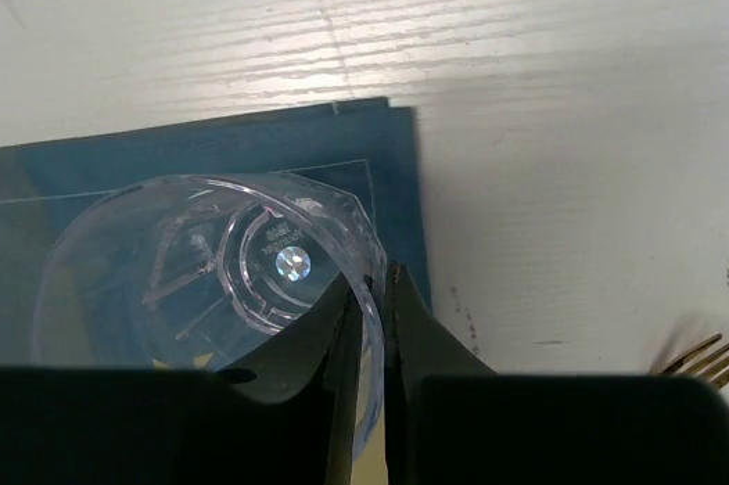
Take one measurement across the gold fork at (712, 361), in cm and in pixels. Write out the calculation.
Actual size ≈ 2.1 cm
Opposite edges: (701, 343), (727, 384)
Size in the image = sqrt((727 - 701)^2 + (384 - 343)^2) = 49 px
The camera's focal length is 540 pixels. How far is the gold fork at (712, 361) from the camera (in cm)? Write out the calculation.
Distance from the camera = focal length * actual size / size in the image = 540 * 2.1 / 49 = 23.1 cm
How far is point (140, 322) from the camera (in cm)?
20.5
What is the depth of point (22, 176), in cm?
23.0
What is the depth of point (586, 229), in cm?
21.9
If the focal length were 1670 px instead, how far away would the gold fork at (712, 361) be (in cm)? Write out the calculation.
Distance from the camera = focal length * actual size / size in the image = 1670 * 2.1 / 49 = 71.6 cm
